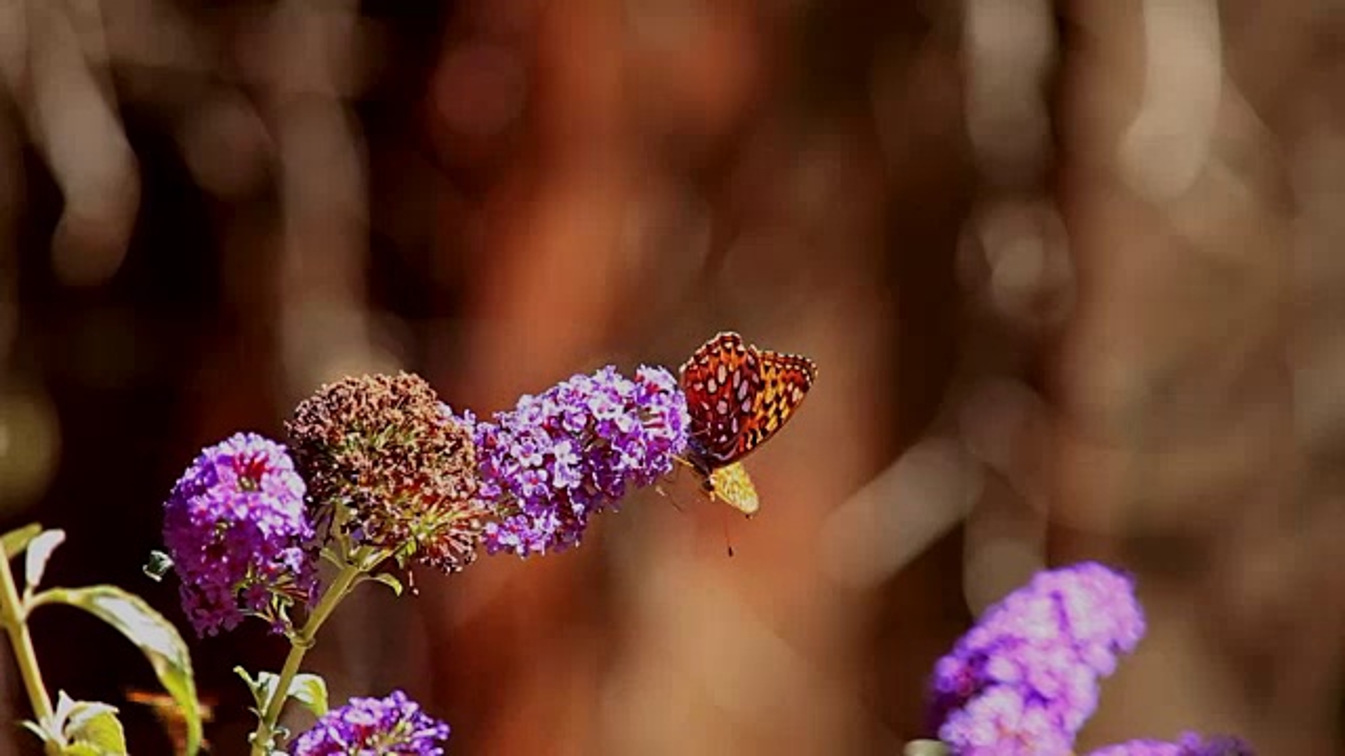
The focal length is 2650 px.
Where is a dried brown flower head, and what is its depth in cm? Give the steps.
Location: (391, 469)
Edges: (316, 393), (476, 553)
Apparent span = sqrt((476 - 316)^2 + (553 - 393)^2) = 226 px
True span ≈ 5.2 cm
Depth = focal length * true span / apparent span = 2650 * 5.2 / 226 = 61.0 cm
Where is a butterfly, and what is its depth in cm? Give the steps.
Location: (738, 410)
Edges: (713, 498), (755, 347)
Apparent span = sqrt((755 - 713)^2 + (498 - 347)^2) = 157 px
True span ≈ 4.0 cm
Depth = focal length * true span / apparent span = 2650 * 4.0 / 157 = 67.5 cm
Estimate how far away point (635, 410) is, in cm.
63.7
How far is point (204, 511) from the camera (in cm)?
59.2
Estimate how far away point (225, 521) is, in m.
0.590
